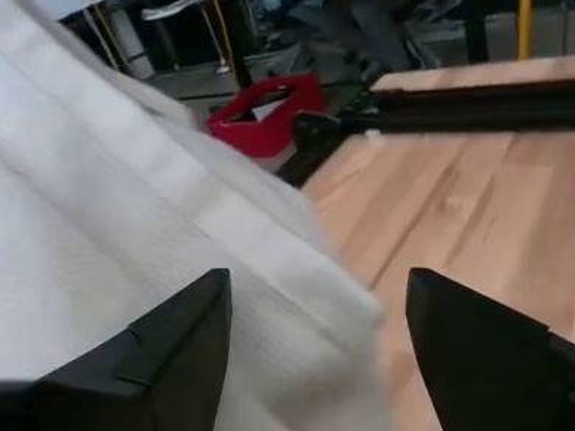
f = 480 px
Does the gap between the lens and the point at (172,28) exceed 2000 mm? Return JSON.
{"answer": true}

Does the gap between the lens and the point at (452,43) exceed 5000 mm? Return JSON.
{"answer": false}

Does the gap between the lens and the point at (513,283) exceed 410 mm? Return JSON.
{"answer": false}

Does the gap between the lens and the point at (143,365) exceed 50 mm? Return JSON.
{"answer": true}

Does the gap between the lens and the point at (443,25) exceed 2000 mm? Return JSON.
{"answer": true}

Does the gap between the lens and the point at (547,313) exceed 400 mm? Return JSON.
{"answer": false}

